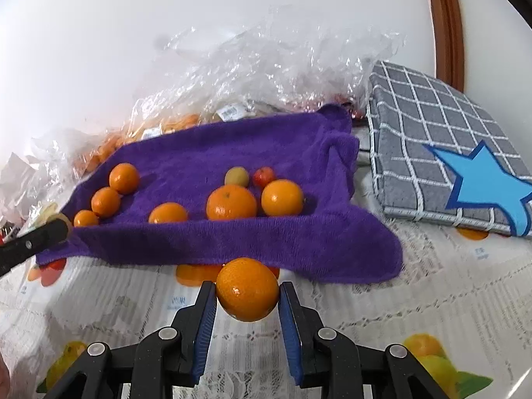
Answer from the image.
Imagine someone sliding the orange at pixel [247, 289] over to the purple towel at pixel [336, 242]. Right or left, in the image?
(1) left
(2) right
2
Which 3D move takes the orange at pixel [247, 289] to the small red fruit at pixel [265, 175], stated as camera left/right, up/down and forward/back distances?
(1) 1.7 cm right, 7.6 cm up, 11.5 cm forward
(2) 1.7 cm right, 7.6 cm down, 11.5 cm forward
1
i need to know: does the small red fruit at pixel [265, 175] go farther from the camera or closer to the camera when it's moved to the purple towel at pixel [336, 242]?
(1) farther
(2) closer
2
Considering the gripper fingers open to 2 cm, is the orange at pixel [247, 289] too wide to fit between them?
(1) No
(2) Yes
2
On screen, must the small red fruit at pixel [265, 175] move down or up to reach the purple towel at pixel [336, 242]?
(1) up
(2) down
2
